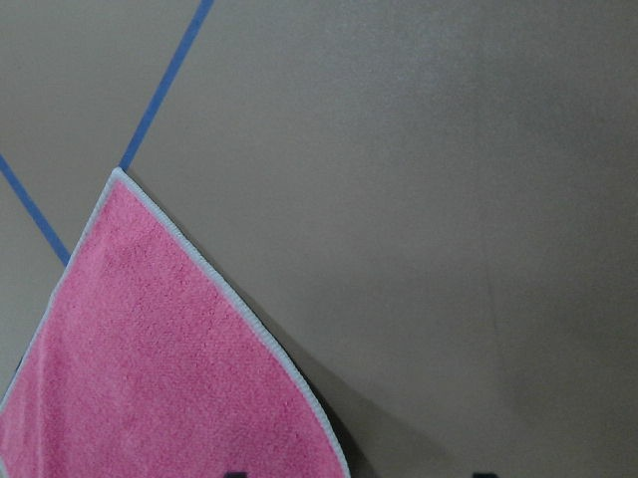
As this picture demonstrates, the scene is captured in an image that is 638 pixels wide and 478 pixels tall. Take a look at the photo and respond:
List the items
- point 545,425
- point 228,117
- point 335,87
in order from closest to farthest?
point 545,425 → point 335,87 → point 228,117

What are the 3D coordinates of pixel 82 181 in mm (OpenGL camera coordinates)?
(-169, 40, -328)

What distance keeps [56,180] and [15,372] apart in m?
0.153

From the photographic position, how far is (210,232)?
256 millimetres

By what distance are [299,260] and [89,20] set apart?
26.8 centimetres

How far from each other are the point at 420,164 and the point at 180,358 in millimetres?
164

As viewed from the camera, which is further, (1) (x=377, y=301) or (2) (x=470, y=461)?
(1) (x=377, y=301)

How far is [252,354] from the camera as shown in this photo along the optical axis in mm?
226

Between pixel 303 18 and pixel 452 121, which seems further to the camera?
pixel 303 18

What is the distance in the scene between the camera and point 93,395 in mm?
293

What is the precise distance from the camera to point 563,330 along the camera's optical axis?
0.161 metres

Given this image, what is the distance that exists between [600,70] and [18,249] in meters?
0.404

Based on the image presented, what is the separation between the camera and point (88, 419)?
0.960 feet

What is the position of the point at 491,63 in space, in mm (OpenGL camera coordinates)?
(69, 70, -183)

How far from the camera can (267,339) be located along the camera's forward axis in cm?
22.2

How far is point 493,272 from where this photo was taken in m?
0.176

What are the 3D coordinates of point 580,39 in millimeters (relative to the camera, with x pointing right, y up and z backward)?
(95, 72, -167)

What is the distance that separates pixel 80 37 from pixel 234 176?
205 mm

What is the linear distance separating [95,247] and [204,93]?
0.425ft

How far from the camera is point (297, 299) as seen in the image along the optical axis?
0.221 metres

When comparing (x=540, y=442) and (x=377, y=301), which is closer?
(x=540, y=442)

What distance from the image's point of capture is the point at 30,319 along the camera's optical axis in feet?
1.145

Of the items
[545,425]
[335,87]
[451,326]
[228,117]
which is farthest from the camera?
[228,117]
